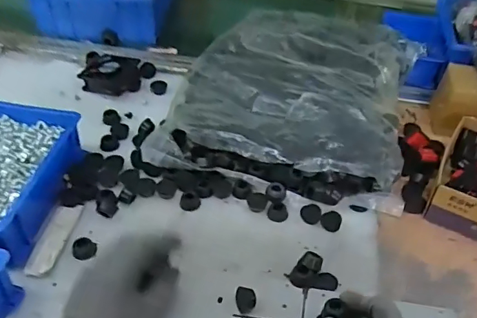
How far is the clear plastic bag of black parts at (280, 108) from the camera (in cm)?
67.2
